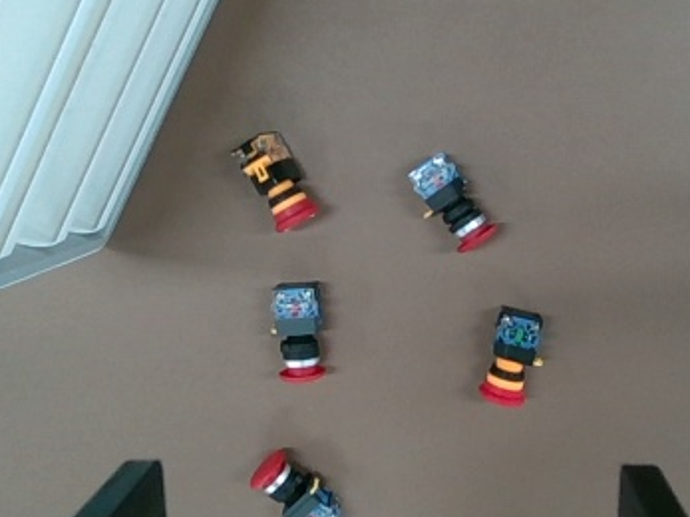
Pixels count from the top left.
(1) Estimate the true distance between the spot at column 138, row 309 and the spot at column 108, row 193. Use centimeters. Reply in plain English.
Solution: Roughly 10.8 centimeters.
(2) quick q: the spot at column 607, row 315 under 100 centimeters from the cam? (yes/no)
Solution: yes
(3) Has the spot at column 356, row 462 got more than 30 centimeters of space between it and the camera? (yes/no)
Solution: yes
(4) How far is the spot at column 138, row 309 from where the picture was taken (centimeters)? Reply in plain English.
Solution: I'd estimate 67.7 centimeters.
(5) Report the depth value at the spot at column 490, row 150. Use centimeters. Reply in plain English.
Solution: I'd estimate 61.4 centimeters.
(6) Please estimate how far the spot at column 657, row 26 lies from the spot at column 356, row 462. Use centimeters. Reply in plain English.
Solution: About 44.1 centimeters apart.
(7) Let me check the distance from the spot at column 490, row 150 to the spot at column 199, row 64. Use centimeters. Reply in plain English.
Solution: Around 24.4 centimeters.
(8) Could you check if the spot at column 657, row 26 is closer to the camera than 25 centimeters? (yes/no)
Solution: no
